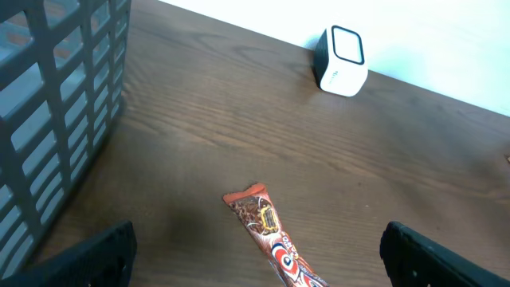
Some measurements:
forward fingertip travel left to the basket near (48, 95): 51mm
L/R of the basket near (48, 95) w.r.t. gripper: left
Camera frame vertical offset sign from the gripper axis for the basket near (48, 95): up
